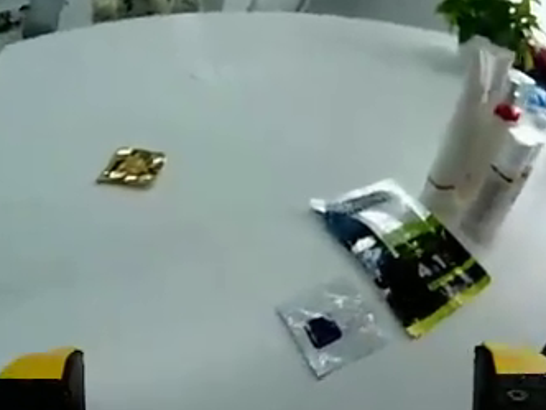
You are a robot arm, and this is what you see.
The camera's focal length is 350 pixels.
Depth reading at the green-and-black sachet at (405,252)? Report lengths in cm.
Approx. 29.6 centimetres.

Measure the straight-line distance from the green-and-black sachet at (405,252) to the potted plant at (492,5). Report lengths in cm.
Approx. 93.8 centimetres.

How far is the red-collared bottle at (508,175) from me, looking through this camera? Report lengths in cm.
Approx. 27.0 centimetres.

